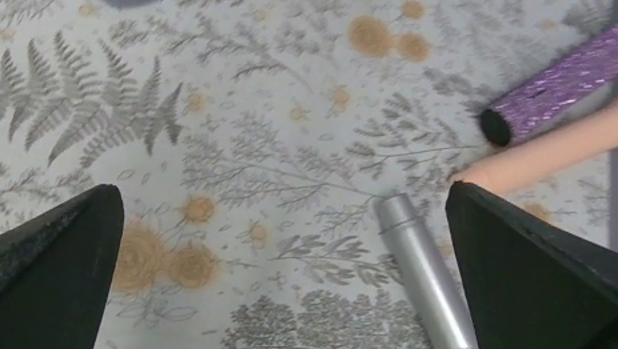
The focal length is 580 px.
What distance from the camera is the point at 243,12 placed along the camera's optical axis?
0.458 m

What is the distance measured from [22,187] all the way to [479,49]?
1.291 ft

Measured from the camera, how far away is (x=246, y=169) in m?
0.422

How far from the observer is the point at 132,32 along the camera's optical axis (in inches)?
16.70

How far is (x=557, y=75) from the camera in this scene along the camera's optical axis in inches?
19.64

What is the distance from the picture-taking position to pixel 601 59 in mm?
517

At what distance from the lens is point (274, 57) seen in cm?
45.5

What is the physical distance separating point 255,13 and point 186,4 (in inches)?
2.21

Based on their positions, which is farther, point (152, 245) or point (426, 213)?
point (426, 213)

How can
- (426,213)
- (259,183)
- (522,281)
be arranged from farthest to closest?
(426,213), (259,183), (522,281)

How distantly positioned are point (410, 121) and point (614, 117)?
0.180 m

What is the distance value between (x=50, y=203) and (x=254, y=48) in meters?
0.190

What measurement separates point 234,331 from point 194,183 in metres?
0.104

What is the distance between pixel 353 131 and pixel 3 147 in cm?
25.2

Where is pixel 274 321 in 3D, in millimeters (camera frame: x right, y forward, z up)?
(-24, 398, -99)

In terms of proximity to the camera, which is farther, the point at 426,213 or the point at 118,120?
the point at 426,213

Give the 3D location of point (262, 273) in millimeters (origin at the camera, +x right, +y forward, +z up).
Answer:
(-33, 405, -68)

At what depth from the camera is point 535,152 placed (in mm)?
470

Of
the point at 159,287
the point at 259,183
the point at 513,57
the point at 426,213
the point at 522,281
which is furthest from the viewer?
the point at 513,57

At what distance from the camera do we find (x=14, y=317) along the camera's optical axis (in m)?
0.092

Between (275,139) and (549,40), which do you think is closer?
(275,139)

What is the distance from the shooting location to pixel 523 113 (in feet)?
1.548

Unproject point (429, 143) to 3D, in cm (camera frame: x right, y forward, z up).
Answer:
(9.8, 47.6, 2.6)
